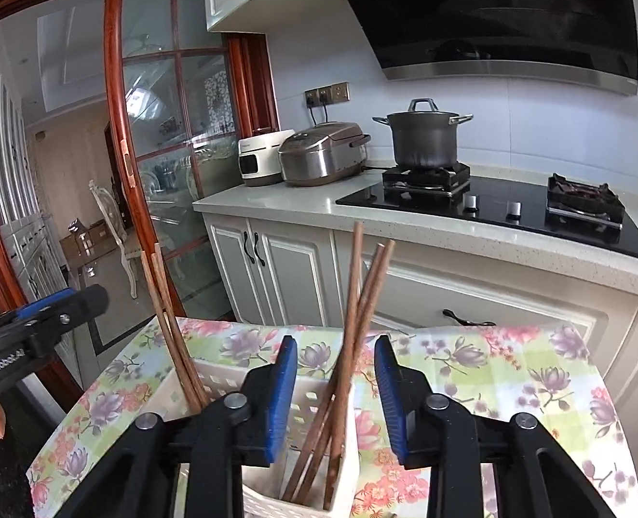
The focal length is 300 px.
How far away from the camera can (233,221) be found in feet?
3.622

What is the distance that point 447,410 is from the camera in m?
0.064

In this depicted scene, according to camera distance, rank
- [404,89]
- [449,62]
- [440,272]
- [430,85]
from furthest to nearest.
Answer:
[404,89]
[430,85]
[449,62]
[440,272]

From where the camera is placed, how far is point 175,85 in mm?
1168

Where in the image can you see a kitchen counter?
[332, 205]

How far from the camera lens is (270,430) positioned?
0.213 feet

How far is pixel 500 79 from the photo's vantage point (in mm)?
737

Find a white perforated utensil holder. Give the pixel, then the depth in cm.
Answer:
(342, 446), 17.1 cm

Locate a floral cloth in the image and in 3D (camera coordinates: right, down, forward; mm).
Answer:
(501, 379), at (234, 153, 307)

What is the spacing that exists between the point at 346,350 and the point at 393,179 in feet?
2.409

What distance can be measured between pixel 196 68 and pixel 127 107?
43.1 cm

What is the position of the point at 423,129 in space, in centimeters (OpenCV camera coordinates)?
(26.9, -34.4, 69.4)

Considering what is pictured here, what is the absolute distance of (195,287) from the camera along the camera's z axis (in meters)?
1.523

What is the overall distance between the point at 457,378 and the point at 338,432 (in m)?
0.235

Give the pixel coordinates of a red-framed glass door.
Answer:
[139,172]

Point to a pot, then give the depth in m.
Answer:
(421, 140), 0.714 m

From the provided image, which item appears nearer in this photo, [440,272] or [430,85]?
[440,272]

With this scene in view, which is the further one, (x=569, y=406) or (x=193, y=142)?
(x=193, y=142)

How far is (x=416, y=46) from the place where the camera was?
2.485 feet

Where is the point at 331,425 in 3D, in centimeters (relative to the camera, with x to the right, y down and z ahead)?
(0.7, 10.8, 17.3)

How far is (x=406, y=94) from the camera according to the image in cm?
100.5

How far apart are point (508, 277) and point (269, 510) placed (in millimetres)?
544
